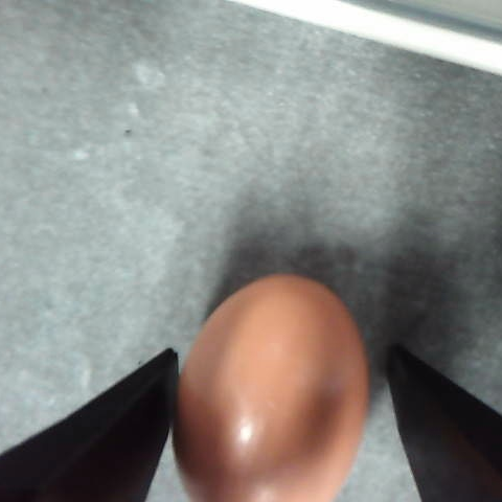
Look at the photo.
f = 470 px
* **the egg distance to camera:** 3.6 in
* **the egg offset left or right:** Left by 0.1 in
